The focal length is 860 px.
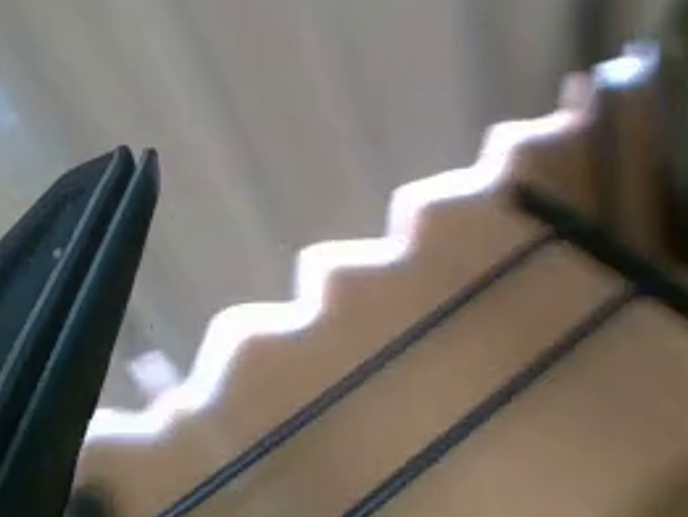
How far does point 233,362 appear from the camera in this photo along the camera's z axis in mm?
1191

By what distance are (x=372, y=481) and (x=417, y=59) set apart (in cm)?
54.9

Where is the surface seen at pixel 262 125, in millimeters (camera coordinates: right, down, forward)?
(-100, -166, 1069)

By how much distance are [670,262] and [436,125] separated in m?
0.381

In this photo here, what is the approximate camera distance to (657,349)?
1053 millimetres

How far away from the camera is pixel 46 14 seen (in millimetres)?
863

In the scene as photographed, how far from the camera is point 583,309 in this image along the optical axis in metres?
1.120

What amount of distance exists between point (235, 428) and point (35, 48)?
52.4 centimetres

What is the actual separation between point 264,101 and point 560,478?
22.22 inches

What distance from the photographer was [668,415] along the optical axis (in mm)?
990

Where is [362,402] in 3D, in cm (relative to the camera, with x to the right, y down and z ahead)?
(2.5, 18.2, 110.7)

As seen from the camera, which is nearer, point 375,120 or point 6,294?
point 6,294

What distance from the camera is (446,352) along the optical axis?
44.40 inches

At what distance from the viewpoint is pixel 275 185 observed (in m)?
1.130

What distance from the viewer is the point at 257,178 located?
110.6 cm

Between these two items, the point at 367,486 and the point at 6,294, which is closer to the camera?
the point at 6,294

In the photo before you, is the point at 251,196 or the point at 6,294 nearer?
the point at 6,294

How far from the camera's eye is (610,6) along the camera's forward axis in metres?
1.292

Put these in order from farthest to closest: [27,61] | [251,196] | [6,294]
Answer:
[251,196] → [27,61] → [6,294]

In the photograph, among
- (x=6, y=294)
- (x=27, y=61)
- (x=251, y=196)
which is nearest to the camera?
(x=6, y=294)

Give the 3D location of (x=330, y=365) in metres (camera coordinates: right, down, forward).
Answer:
(-0.016, 0.140, 1.155)

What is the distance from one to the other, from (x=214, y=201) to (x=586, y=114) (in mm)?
644

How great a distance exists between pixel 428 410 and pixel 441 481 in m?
0.096
